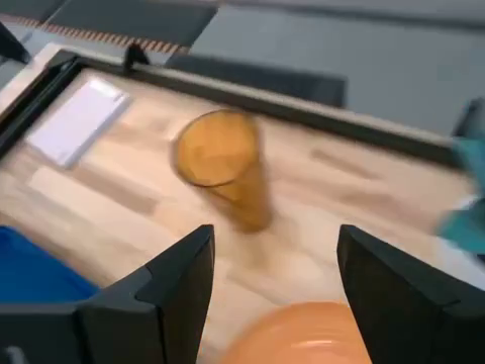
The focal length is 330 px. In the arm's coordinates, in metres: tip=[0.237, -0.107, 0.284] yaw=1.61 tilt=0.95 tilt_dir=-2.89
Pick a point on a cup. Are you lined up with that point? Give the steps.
Cup: pixel (221, 161)
Going straight down, the gripper lands at: (332, 341)
Error right in the image ≈ -0.087 m
Error up in the image ≈ 0.166 m
Image right, in the arm's axes = (cos(yaw), sin(yaw)) = (cos(1.61), sin(1.61)) = (-0.039, 0.999)
Image up, in the arm's axes = (-sin(yaw), cos(yaw)) = (-0.999, -0.039)
Move = error right × image right + error up × image up = -0.087 × (-0.039, 0.999) + 0.166 × (-0.999, -0.039) = (-0.162, -0.093) m
New position = tip + move = (0.237, -0.107) + (-0.162, -0.093) = (0.075, -0.200) m
Distance to move = √((-0.162)² + (-0.093)²) = 0.187 m
Lined up (within 0.02 m)? 0.187 ≥ 0.02, so no
